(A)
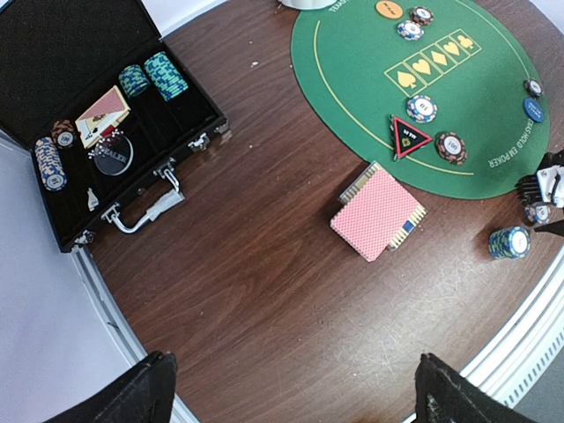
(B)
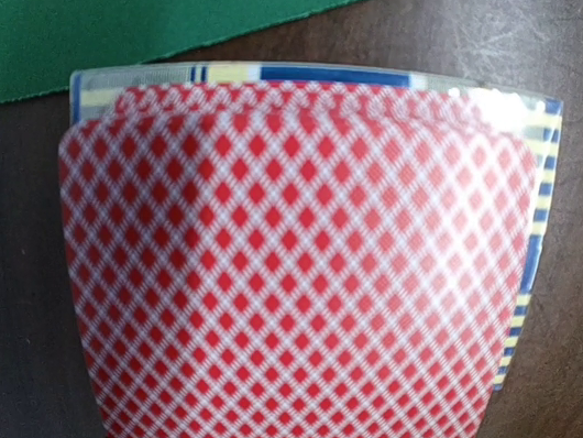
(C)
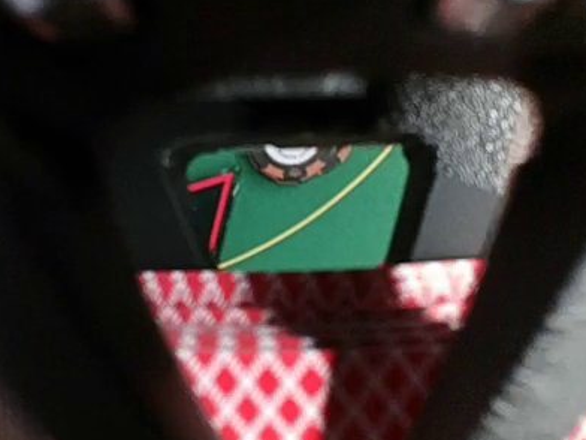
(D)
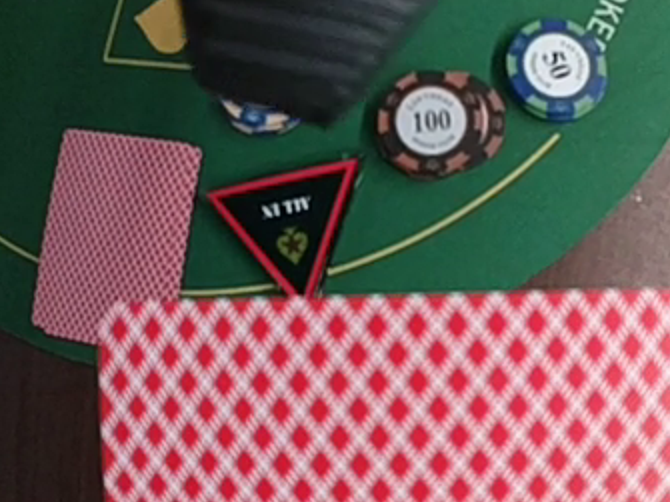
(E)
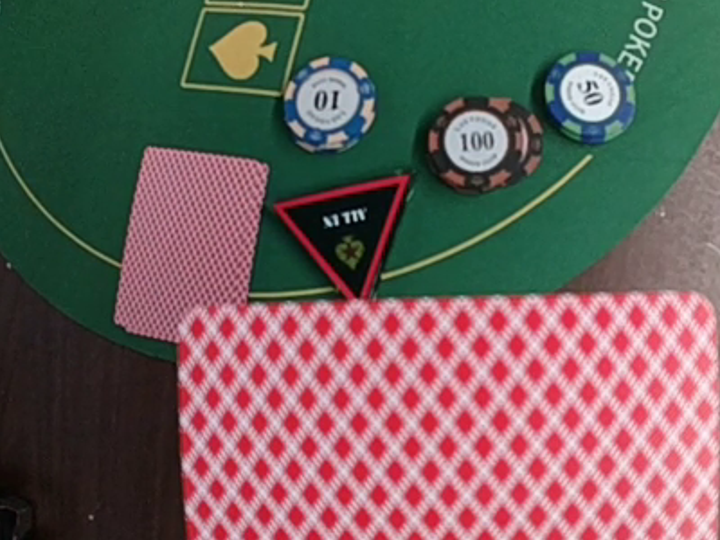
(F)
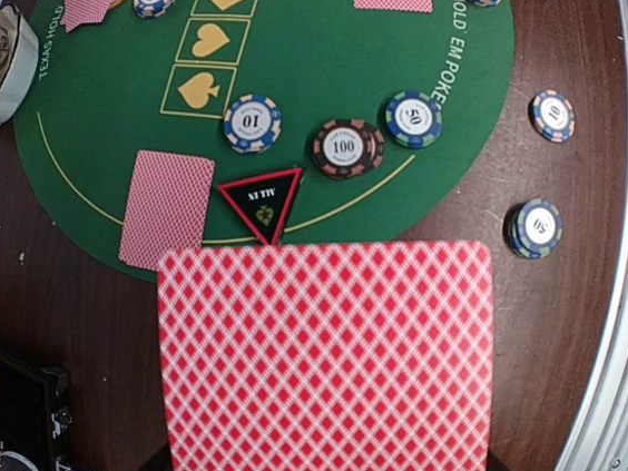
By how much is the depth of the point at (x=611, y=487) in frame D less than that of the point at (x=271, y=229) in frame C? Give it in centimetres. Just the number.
17.8

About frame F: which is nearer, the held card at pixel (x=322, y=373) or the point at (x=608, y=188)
held card at pixel (x=322, y=373)

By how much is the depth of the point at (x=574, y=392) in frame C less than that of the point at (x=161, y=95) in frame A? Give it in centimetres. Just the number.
34.7

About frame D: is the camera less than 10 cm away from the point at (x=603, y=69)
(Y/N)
N

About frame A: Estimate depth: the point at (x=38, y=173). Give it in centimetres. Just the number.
34.5

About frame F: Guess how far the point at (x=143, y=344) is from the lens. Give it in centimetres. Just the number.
27.1

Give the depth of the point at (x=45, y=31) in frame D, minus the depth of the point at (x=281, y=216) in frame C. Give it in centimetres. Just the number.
4.9

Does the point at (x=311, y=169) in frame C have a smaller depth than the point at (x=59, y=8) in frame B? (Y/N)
N

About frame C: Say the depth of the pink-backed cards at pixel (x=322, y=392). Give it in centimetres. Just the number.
4.1

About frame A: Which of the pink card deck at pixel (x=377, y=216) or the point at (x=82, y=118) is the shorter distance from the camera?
pink card deck at pixel (x=377, y=216)

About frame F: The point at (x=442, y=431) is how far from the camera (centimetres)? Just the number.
6.0

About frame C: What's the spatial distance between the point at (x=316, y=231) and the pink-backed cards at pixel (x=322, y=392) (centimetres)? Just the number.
19.6

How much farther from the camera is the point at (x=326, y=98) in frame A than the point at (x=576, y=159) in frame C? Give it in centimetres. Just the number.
35.7

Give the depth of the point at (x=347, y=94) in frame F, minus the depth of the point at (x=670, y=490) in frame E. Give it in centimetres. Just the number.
20.3

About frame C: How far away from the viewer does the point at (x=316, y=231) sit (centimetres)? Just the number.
23.7

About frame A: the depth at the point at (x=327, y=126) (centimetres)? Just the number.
37.9

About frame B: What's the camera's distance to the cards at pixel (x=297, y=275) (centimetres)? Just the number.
4.6

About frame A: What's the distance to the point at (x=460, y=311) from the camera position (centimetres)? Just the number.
33.1

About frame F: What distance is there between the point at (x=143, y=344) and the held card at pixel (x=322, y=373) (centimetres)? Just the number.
25.9

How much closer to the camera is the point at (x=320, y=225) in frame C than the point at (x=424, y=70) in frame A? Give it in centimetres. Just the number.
15.5

